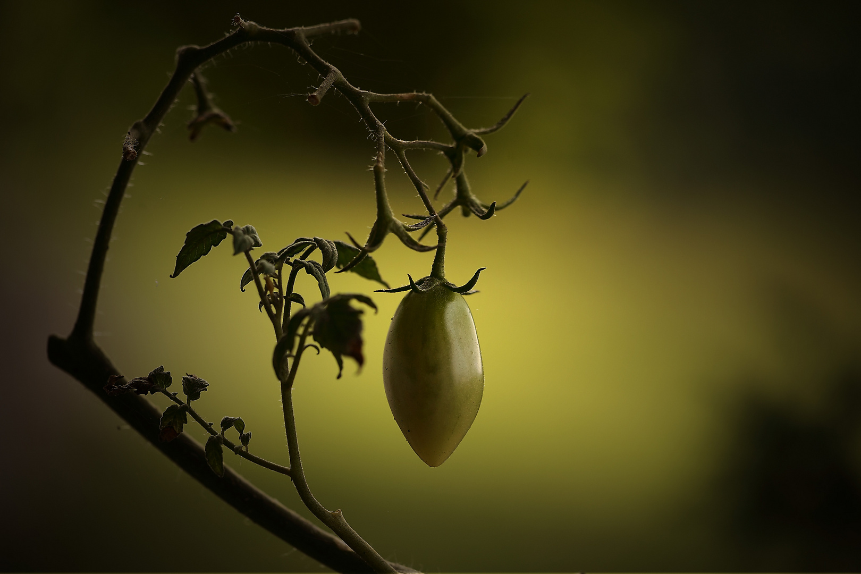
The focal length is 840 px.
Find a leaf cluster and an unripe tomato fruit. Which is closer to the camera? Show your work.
Leaf cluster: at (325, 331), depth ~ 20.0 cm
Unripe tomato fruit: at (434, 371), depth ~ 22.6 cm
Depths: 20.0 < 22.6
Answer: leaf cluster
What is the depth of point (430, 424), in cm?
23.0
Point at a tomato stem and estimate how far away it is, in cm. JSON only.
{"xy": [440, 250], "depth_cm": 24.0}
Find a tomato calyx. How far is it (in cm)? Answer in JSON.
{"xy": [435, 282], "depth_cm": 23.7}
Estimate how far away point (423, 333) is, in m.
0.23
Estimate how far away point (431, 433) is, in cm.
23.2
